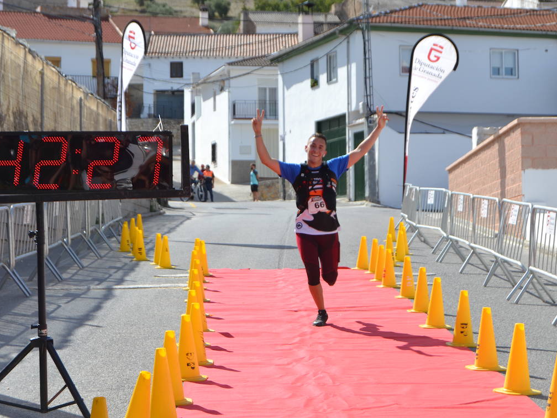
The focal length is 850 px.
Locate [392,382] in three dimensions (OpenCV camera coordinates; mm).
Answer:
(905, 1374, 6751)

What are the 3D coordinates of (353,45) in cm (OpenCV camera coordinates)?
(305, -665, 3482)

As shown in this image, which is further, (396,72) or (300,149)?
(300,149)

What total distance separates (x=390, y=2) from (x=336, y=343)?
183 ft

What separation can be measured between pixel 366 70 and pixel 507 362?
91.5 ft

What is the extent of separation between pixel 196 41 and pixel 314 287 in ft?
196

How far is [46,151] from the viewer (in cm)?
570

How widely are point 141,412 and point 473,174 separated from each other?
18.9m

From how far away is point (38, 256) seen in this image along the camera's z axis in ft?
18.4

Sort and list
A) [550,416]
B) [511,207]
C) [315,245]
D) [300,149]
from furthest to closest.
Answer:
[300,149]
[511,207]
[315,245]
[550,416]

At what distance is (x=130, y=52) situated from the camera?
883 inches

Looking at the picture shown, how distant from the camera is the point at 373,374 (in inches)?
277

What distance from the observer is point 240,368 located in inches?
286

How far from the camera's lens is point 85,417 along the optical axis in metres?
5.56

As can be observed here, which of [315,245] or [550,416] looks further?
[315,245]

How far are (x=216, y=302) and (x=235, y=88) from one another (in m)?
41.7

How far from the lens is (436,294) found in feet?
30.0

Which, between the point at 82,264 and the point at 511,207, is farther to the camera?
the point at 82,264

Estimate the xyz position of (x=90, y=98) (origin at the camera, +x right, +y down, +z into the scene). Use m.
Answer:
(-5.46, -3.20, 24.78)

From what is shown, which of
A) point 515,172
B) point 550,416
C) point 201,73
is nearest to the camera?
point 550,416

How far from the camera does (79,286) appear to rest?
12525mm

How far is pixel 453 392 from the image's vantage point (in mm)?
6483

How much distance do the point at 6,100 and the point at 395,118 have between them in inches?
816
